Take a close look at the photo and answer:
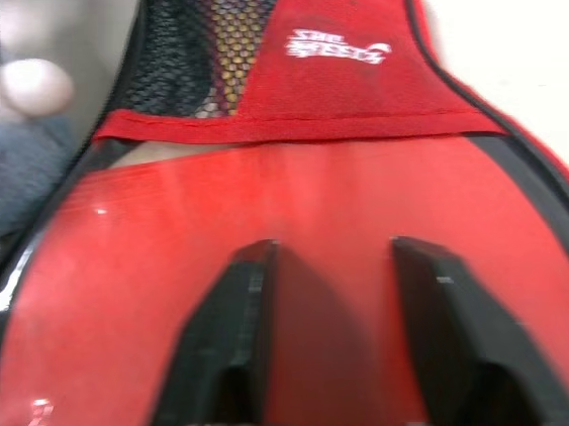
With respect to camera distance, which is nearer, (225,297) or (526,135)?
(225,297)

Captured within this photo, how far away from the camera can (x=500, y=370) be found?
6.1cm

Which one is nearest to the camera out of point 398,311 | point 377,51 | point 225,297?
point 225,297

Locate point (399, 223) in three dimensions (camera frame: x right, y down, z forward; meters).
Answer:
(0.032, 0.003, 0.112)

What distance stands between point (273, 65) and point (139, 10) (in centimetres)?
5.9

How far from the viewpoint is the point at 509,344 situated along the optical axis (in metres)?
0.063

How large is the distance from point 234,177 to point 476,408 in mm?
82

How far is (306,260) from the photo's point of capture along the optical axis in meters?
0.106

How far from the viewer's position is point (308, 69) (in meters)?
0.131

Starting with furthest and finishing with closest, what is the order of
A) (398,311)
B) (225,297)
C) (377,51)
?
(377,51)
(398,311)
(225,297)

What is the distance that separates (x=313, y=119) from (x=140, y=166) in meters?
0.054

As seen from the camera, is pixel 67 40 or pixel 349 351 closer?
pixel 349 351

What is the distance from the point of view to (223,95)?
0.127 metres

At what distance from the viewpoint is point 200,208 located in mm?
113

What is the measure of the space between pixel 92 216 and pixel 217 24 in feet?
0.261

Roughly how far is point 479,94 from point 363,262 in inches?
3.49

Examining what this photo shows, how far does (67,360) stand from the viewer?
0.303 feet

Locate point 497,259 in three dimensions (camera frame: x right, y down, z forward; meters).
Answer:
(0.058, 0.013, 0.107)

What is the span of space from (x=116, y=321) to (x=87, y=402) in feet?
0.060

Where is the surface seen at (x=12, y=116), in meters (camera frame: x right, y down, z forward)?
(-0.074, -0.026, 0.108)

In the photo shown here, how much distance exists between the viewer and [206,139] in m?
0.120

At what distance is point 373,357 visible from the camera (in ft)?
0.298

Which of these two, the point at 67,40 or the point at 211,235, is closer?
the point at 211,235
